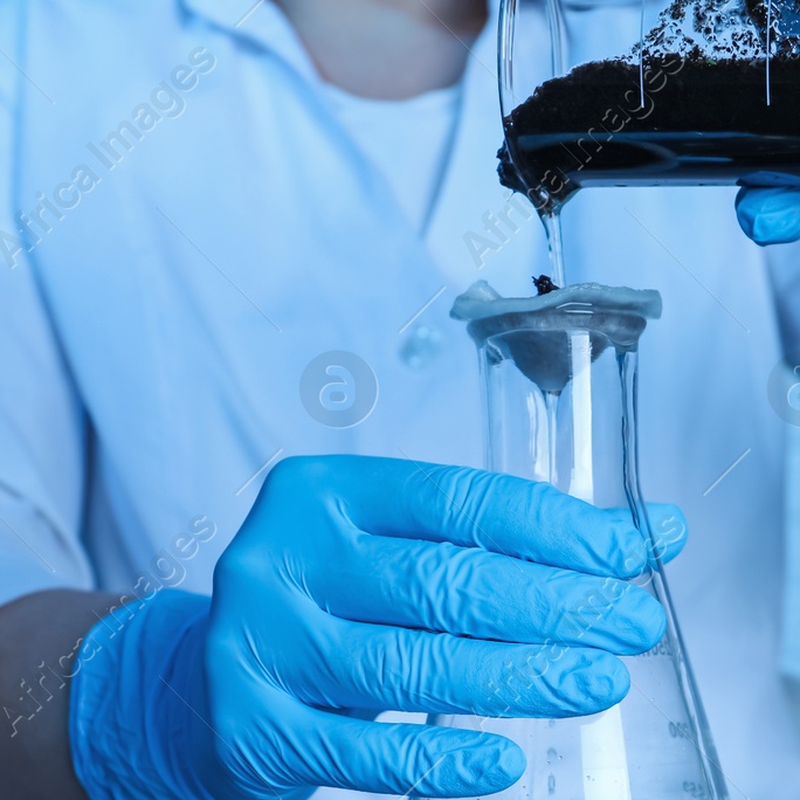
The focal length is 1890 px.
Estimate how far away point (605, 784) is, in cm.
37.8
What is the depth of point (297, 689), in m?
0.440
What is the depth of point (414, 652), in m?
0.408
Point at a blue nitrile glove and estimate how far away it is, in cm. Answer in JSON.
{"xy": [366, 640], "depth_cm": 42.0}
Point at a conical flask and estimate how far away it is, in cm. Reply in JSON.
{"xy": [587, 783], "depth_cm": 37.9}
